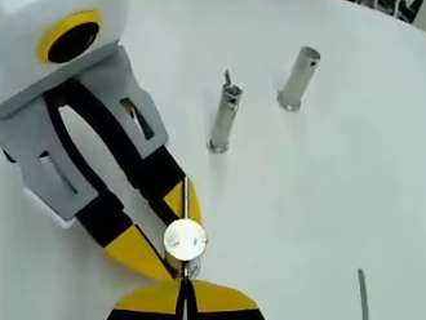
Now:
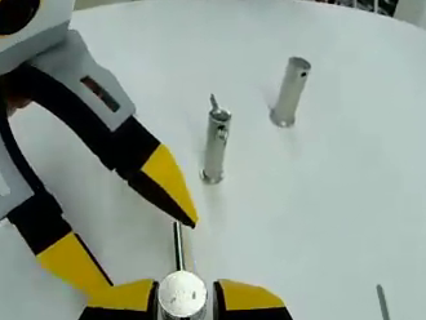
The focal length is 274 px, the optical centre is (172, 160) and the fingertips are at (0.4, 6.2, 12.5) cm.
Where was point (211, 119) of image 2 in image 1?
[223, 92]
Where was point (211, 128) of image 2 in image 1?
[223, 101]
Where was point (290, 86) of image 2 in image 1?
[299, 73]
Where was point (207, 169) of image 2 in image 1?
[214, 139]
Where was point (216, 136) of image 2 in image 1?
[226, 108]
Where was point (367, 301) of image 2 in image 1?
[347, 283]
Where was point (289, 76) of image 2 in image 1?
[299, 64]
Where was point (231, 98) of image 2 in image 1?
[243, 75]
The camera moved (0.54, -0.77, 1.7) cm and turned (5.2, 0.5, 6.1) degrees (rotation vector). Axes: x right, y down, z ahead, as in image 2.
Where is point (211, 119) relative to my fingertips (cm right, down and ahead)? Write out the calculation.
Same point in image 1: (223, 92)
Lens distortion: small
With the camera's turn undone = (223, 92) rotated by (-5.2, -0.5, -6.1) degrees = (214, 113)
Parallax in y = 113 − 119 = -6 px, too small to triangulate
Estimated depth ≈ 15.8 cm
Right of the camera = (x − centre x) × depth ÷ focal length = (211 − 172) × 15.8 ÷ 274 = 2.2 cm
Down from the camera = (y − centre y) × depth ÷ focal length = (119 − 160) × 15.8 ÷ 274 = -2.4 cm
From the fingertips = (right, down, depth) − fingertips = (2.2, -2.4, 15.8) − (0.4, 6.2, 12.5) = (1.8, -8.6, 3.3) cm
Between the fingers? no
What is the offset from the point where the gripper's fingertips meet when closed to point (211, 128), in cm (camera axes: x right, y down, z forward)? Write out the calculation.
Same point in image 1: (223, 101)
Lens distortion: small
With the camera's turn undone = (223, 101) rotated by (-5.2, -0.5, -6.1) degrees = (215, 122)
Parallax in y = 122 − 128 = -6 px, too small to triangulate
Estimated depth ≈ 16.2 cm
Right of the camera = (x − centre x) × depth ÷ focal length = (211 − 172) × 16.2 ÷ 274 = 2.3 cm
Down from the camera = (y − centre y) × depth ÷ focal length = (128 − 160) × 16.2 ÷ 274 = -1.9 cm
From the fingertips = (right, down, depth) − fingertips = (2.3, -1.9, 16.2) − (0.4, 6.2, 12.5) = (1.9, -8.1, 3.7) cm
Between the fingers? no
